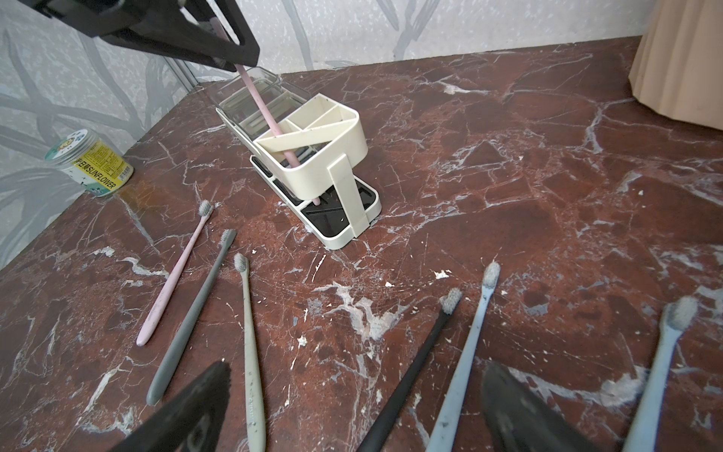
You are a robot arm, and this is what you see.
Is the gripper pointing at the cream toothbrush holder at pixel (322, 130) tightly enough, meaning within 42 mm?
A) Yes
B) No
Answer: B) No
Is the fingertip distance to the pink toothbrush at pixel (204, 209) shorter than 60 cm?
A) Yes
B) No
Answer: A) Yes
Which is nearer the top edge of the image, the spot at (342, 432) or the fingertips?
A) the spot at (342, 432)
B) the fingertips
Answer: B) the fingertips
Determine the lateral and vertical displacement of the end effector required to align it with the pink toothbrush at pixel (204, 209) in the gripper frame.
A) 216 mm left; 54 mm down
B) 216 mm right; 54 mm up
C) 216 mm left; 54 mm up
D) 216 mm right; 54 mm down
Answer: A) 216 mm left; 54 mm down
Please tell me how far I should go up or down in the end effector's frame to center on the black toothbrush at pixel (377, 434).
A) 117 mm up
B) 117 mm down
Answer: B) 117 mm down
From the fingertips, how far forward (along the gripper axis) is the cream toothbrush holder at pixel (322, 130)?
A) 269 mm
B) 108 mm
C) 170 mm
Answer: C) 170 mm
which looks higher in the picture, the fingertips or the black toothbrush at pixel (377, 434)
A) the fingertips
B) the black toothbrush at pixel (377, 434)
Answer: A) the fingertips
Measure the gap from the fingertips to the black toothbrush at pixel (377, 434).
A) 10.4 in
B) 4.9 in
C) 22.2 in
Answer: B) 4.9 in
